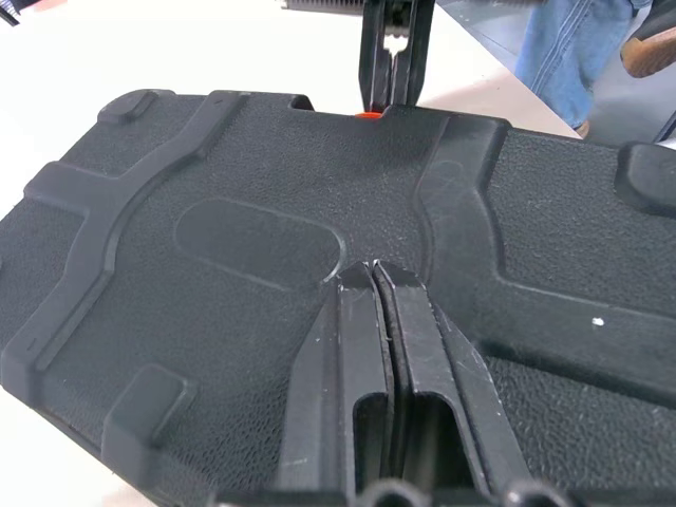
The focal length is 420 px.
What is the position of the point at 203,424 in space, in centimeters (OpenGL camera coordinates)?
(-3.2, -4.0, -9.9)

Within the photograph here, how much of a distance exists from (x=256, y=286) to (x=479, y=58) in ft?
0.74

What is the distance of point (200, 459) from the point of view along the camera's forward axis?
9.4cm

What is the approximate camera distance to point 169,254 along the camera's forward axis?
5.16 inches

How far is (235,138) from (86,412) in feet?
0.33

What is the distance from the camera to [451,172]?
123 millimetres

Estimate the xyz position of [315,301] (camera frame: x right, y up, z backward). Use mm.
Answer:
(-5, -12, -106)

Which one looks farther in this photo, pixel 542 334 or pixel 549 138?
pixel 549 138

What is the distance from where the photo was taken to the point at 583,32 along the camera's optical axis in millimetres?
883

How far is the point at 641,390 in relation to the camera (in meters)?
0.08

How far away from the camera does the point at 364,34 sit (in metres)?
0.17

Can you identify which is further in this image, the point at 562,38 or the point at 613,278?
the point at 562,38

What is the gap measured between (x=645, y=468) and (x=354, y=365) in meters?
0.06

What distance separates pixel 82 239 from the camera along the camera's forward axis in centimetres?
14.4

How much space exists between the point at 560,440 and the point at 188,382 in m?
0.09

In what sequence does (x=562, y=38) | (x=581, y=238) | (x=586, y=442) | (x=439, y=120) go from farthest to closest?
(x=562, y=38), (x=439, y=120), (x=581, y=238), (x=586, y=442)

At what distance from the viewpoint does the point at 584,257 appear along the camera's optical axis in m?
0.10

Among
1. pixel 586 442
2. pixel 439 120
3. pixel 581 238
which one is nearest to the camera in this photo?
pixel 586 442

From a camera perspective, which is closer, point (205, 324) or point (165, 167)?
point (205, 324)

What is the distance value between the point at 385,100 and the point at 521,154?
0.235 feet

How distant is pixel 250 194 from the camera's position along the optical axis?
0.14 metres

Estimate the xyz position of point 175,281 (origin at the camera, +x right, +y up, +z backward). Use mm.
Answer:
(-48, -8, -124)

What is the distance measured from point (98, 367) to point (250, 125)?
9.6 cm
